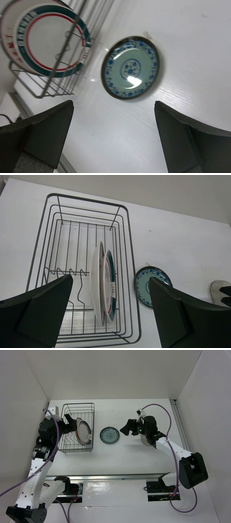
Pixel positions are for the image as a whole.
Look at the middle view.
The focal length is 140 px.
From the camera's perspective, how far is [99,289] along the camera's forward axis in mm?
258

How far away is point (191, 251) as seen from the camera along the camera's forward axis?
2.052 ft

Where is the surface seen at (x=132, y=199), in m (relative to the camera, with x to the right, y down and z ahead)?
(0.076, -0.281, 0.628)

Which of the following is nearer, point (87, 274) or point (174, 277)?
point (87, 274)

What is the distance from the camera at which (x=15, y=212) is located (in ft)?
1.559

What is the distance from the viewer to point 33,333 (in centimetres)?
8.2

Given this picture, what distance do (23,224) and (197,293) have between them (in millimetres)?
672

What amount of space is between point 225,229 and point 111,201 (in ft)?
2.109

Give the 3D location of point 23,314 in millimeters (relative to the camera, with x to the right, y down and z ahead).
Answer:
(-48, 27, 74)

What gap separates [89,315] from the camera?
15.95 inches

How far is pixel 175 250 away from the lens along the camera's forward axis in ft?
1.972

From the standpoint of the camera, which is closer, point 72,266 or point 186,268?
point 72,266

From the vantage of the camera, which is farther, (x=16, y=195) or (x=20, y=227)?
(x=16, y=195)

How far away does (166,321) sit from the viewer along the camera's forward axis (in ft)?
0.324

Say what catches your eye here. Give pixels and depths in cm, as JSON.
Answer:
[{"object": "white plate", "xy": [96, 283], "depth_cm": 26.7}]

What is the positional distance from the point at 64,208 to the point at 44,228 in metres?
0.119

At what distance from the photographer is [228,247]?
2.334 ft

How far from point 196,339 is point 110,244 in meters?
0.478
